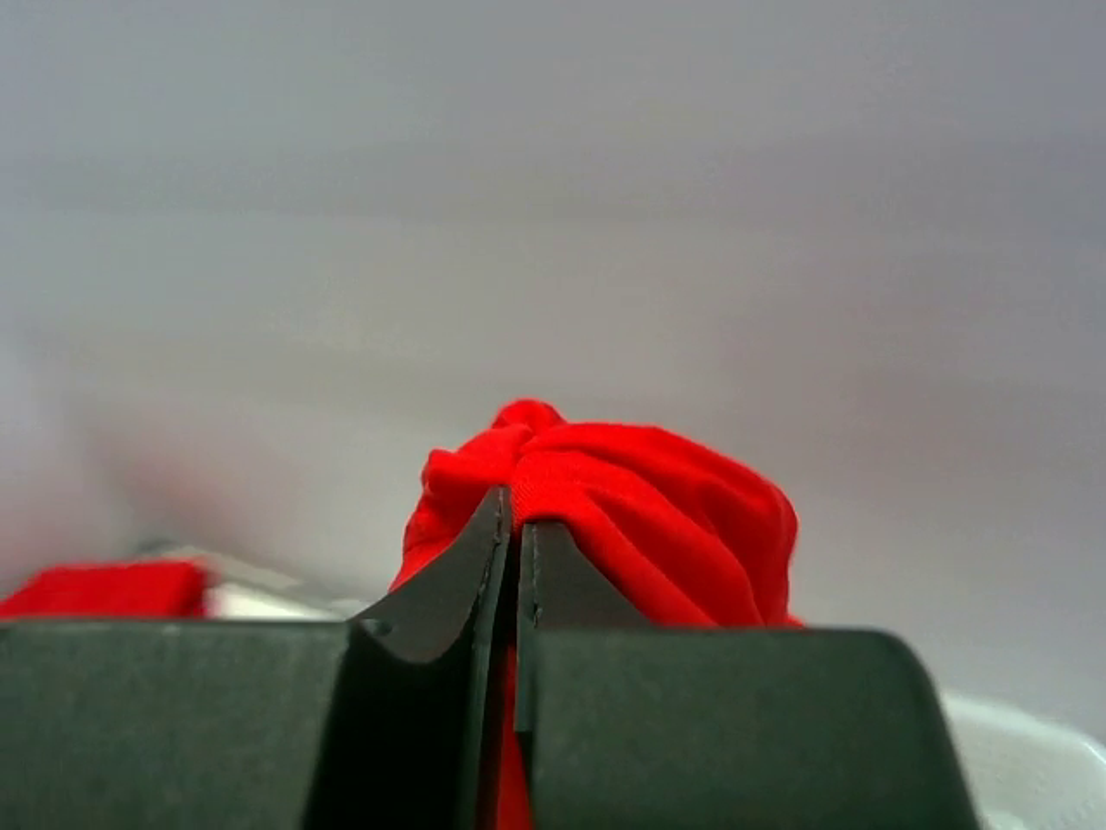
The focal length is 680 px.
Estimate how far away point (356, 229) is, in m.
0.522
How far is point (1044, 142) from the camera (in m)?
0.330
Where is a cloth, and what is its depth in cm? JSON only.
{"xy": [135, 588], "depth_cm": 84.4}
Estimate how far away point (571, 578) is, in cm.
9.1
